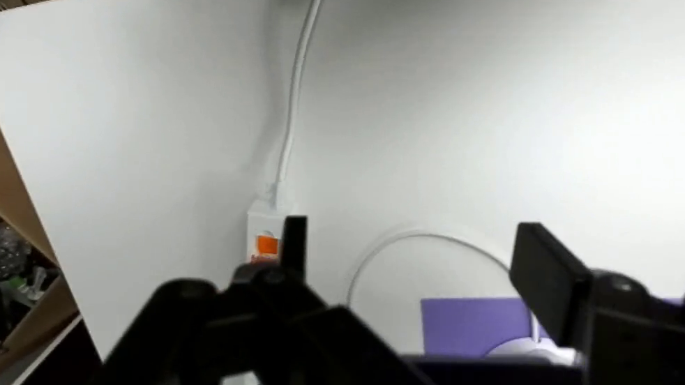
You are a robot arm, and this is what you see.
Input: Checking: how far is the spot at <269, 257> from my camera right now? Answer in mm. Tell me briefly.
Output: The spot at <269, 257> sits about 559 millimetres away.
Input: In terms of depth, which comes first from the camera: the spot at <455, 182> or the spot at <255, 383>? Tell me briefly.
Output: Closer: the spot at <455, 182>
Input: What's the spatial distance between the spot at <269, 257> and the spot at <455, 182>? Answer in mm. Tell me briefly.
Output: Around 214 millimetres.
